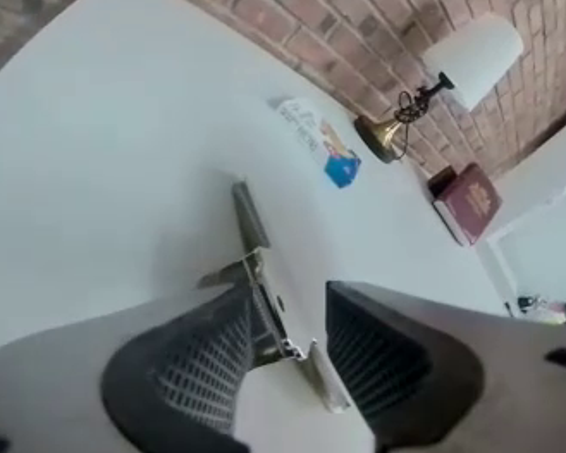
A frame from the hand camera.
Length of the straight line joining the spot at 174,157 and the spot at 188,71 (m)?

about 0.120 m

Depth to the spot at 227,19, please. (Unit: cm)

about 33.0 cm

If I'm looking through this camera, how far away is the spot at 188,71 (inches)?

about 8.7 in

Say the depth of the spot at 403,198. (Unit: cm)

about 51.3 cm

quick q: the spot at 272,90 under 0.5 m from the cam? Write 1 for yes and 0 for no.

1

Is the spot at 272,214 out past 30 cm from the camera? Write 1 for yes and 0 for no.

0

